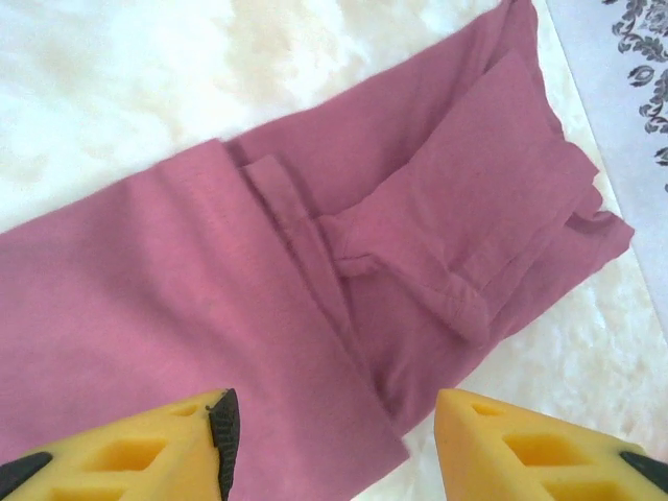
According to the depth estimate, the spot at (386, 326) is 21 cm from the camera.
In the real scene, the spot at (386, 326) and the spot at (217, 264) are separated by 9 cm, point to point.
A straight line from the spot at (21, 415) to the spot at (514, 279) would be 24 cm long.
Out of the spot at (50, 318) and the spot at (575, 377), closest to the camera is the spot at (50, 318).
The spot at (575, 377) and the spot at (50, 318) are 31 cm apart.
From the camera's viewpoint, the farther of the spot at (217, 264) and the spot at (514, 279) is the spot at (514, 279).
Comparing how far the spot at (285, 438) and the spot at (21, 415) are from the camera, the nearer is the spot at (21, 415).
